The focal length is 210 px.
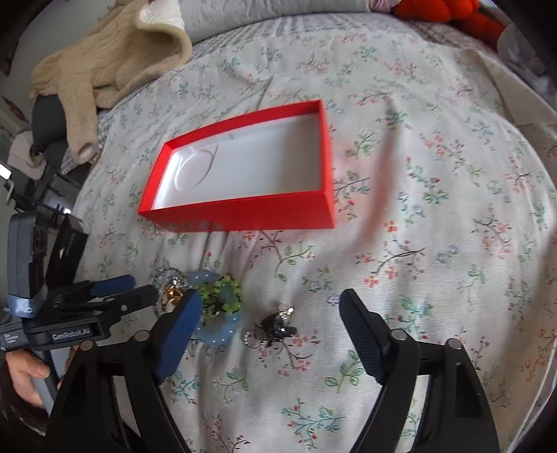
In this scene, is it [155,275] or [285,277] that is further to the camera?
[155,275]

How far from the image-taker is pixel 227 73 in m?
0.322

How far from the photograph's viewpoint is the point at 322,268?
0.523 ft

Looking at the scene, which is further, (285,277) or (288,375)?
(285,277)

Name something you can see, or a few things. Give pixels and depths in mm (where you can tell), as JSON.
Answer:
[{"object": "black charm", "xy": [274, 326], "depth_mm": 139}, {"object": "beige knitted garment", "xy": [104, 69]}, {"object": "orange plush toy", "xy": [449, 14]}]

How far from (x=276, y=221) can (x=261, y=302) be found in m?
0.066

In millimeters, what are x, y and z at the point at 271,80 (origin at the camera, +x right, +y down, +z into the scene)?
(-3, -262, 294)

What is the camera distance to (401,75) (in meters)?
0.225

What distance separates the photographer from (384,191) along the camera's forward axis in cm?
16.2

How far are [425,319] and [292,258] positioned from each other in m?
0.119

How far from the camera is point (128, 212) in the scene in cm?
27.1

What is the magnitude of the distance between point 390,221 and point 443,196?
0.065 m

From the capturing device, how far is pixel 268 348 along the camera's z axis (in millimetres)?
150

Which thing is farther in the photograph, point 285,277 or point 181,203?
point 181,203

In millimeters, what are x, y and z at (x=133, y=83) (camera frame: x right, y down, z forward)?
(-436, -479, 436)

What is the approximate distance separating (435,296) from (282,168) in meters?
0.156

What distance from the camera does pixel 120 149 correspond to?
0.378 meters

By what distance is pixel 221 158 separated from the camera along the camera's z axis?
19.2cm
